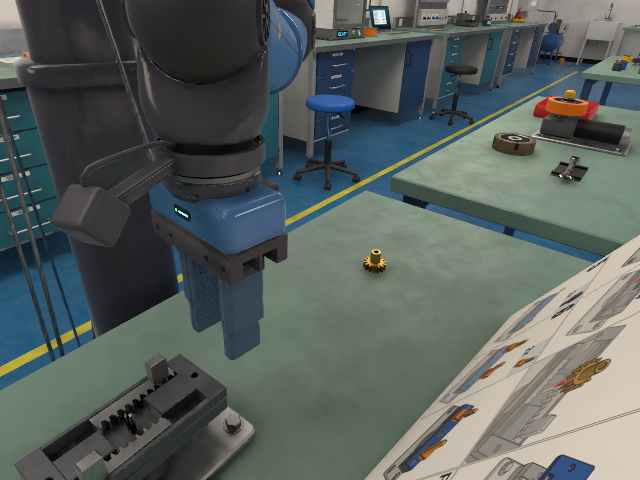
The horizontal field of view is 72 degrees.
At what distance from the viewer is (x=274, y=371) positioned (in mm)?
440

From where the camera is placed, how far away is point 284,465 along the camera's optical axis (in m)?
0.353

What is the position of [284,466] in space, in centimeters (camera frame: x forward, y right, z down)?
(35.3, -2.9, 18.2)

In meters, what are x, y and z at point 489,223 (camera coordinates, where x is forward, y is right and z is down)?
(2.654, 1.026, -0.100)

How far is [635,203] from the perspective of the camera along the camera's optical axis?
0.848 metres

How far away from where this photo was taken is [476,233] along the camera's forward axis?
71.5 cm

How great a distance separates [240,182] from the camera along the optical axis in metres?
0.269

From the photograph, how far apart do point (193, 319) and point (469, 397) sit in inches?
8.79

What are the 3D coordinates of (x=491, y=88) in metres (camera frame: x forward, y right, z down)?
(6.641, 2.598, -2.295)

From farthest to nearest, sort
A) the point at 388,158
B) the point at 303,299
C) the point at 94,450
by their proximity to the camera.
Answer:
the point at 388,158 → the point at 303,299 → the point at 94,450

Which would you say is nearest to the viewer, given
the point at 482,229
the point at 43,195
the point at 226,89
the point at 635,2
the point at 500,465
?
the point at 500,465

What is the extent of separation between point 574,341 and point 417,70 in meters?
4.557

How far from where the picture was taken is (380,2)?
4602 mm

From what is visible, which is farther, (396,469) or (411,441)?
(411,441)

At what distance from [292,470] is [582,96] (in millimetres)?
2810

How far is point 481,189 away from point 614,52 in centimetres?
1119.1

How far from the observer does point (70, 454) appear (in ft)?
0.973

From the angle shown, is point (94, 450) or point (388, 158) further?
point (388, 158)

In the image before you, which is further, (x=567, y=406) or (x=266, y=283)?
(x=266, y=283)

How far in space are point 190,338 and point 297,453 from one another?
180mm

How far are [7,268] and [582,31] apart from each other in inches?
453.20

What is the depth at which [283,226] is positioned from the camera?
28.8 centimetres

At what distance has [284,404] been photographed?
405 millimetres
